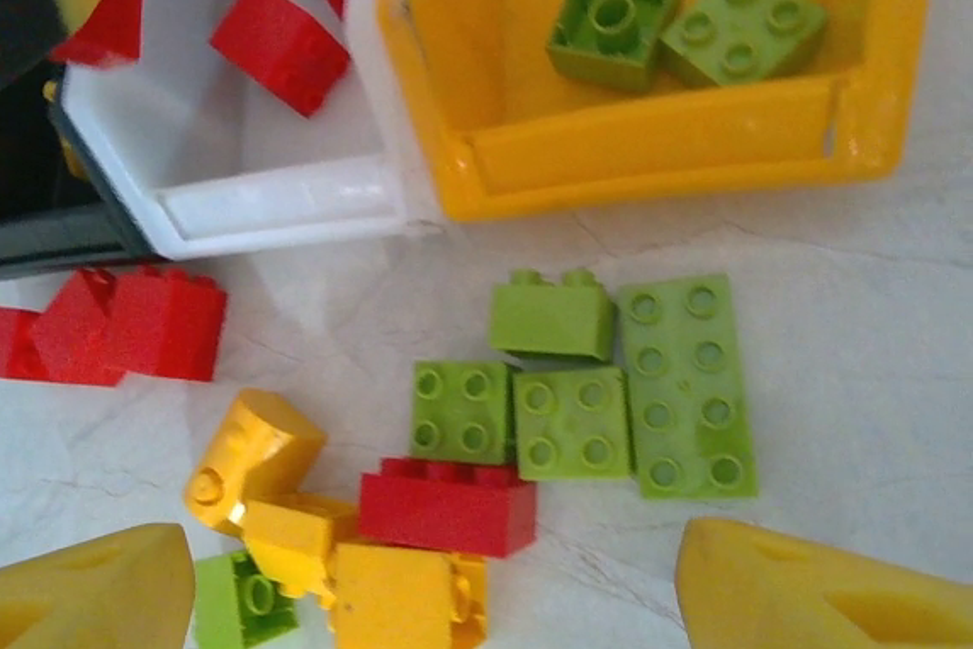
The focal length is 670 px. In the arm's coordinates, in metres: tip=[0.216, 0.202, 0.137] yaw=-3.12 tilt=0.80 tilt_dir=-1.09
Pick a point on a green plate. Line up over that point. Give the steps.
Green plate: at (688, 384)
Spot straight below the gripper: (603, 504)
Error right in the picture ~ 0.029 m
Error up in the picture ~ 0.033 m
Picture right, in the arm's axes = (cos(yaw), sin(yaw)) = (cos(-3.12), sin(-3.12)) = (-1.000, -0.022)
Picture up, in the arm's axes = (-sin(yaw), cos(yaw)) = (0.022, -1.000)
Move = error right * picture right + error up * picture up = 0.029 * (-1.000, -0.022) + 0.033 * (0.022, -1.000) = (-0.028, -0.034) m
Target = tip + move = (0.216, 0.202) + (-0.028, -0.034) = (0.188, 0.168) m
Distance to move = sqrt((-0.028)**2 + (-0.034)**2) = 0.044 m
Already lined up (within 0.02 m)? 0.044 >= 0.02, so no
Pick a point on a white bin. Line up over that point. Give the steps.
White bin: at (277, 201)
Spot straight below the gripper: (603, 504)
Error right in the picture ~ -0.095 m
Error up in the picture ~ 0.101 m
Picture right, in the arm's axes = (cos(yaw), sin(yaw)) = (cos(-3.12), sin(-3.12)) = (-1.000, -0.022)
Picture up, in the arm's axes = (-sin(yaw), cos(yaw)) = (0.022, -1.000)
Move = error right * picture right + error up * picture up = -0.095 * (-1.000, -0.022) + 0.101 * (0.022, -1.000) = (0.097, -0.099) m
Target = tip + move = (0.216, 0.202) + (0.097, -0.099) = (0.313, 0.103) m
Distance to move = sqrt(0.097**2 + (-0.099)**2) = 0.139 m
Already lined up (within 0.02 m)? 0.139 >= 0.02, so no
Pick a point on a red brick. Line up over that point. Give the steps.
Red brick: at (447, 507)
Spot straight below the gripper: (603, 504)
Error right in the picture ~ -0.039 m
Error up in the picture ~ 0.001 m
Picture right, in the arm's axes = (cos(yaw), sin(yaw)) = (cos(-3.12), sin(-3.12)) = (-1.000, -0.022)
Picture up, in the arm's axes = (-sin(yaw), cos(yaw)) = (0.022, -1.000)
Move = error right * picture right + error up * picture up = -0.039 * (-1.000, -0.022) + 0.001 * (0.022, -1.000) = (0.039, 0.000) m
Target = tip + move = (0.216, 0.202) + (0.039, 0.000) = (0.255, 0.202) m
Distance to move = sqrt(0.039**2 + 0.000**2) = 0.039 m
Already lined up (within 0.02 m)? 0.039 >= 0.02, so no
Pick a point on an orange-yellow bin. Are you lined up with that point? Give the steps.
Orange-yellow bin: at (651, 150)
Spot straight below the gripper: (603, 504)
Error right in the picture ~ 0.027 m
Error up in the picture ~ 0.093 m
Picture right, in the arm's axes = (cos(yaw), sin(yaw)) = (cos(-3.12), sin(-3.12)) = (-1.000, -0.022)
Picture up, in the arm's axes = (-sin(yaw), cos(yaw)) = (0.022, -1.000)
Move = error right * picture right + error up * picture up = 0.027 * (-1.000, -0.022) + 0.093 * (0.022, -1.000) = (-0.025, -0.094) m
Target = tip + move = (0.216, 0.202) + (-0.025, -0.094) = (0.191, 0.108) m
Distance to move = sqrt((-0.025)**2 + (-0.094)**2) = 0.097 m
Lined up (within 0.02 m)? 0.097 >= 0.02, so no
